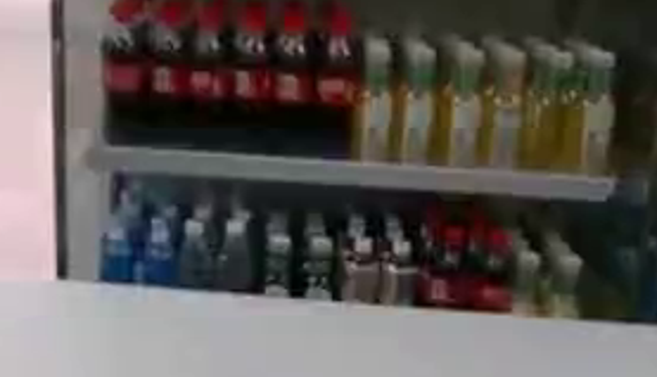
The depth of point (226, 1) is 5.0 ft.
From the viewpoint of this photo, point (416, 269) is 4.6 ft away.
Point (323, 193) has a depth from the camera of 5.3 ft.
